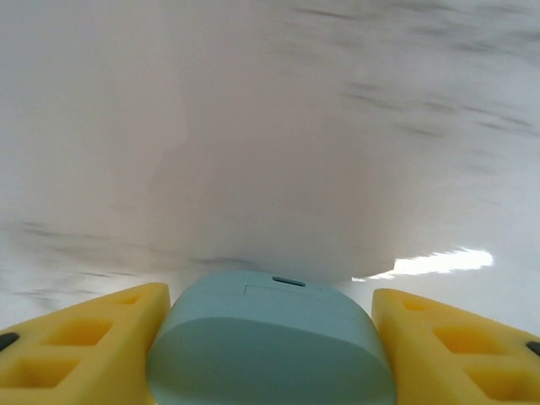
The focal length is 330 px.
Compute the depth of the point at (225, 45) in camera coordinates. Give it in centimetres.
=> 7.7 cm
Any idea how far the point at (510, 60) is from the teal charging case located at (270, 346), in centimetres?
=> 8.5 cm
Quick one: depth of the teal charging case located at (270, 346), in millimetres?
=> 64 mm
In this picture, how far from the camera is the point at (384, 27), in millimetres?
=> 75 mm
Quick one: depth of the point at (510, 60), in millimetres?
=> 77 mm
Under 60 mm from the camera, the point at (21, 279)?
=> no
